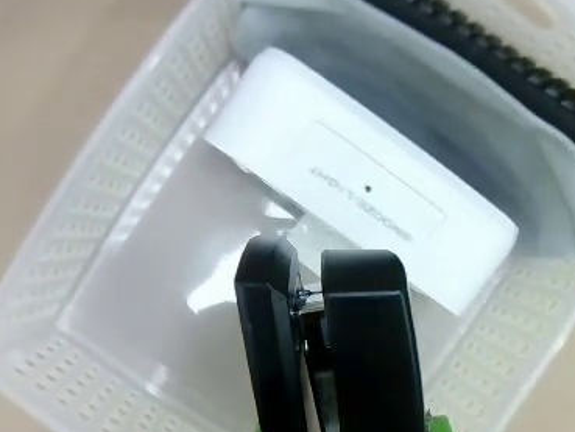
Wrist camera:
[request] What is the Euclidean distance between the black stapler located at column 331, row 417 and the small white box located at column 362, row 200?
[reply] roughly 113 millimetres
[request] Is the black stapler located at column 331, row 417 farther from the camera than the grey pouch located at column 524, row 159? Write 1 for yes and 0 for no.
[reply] 0
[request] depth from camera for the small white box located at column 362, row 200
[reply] roughly 220 millimetres
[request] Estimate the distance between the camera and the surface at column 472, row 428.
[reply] roughly 231 millimetres
